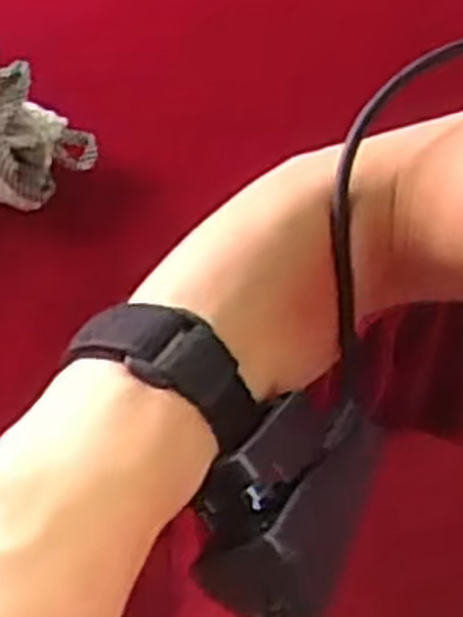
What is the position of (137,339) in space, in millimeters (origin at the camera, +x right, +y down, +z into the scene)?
(-27, 9, 283)

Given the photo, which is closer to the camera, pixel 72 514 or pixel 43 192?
pixel 72 514

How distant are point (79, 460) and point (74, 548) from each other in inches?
0.99

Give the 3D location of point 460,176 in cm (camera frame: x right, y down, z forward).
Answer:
(7.3, -4.3, 32.6)

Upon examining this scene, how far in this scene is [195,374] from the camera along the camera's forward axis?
283 millimetres

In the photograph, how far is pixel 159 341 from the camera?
0.935 feet

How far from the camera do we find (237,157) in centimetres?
116.6

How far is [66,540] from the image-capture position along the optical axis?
0.24 meters

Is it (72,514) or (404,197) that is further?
(404,197)

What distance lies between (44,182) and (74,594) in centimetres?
28.5

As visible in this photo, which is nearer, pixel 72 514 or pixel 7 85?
pixel 72 514

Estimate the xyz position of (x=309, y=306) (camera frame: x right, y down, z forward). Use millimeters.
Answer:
(25, -1, 331)

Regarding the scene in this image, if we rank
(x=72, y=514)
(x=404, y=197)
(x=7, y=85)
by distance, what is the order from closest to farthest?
1. (x=72, y=514)
2. (x=404, y=197)
3. (x=7, y=85)

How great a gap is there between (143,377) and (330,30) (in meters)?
0.90

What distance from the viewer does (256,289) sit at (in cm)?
31.4

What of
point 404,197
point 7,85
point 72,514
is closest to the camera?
point 72,514

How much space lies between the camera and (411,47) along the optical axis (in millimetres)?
1156

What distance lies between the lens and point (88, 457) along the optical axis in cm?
25.8

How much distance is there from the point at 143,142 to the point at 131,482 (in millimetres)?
895

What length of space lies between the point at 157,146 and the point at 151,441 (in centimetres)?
88.8

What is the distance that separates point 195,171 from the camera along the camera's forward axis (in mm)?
1145

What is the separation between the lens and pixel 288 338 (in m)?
0.32

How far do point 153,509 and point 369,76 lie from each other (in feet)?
3.20
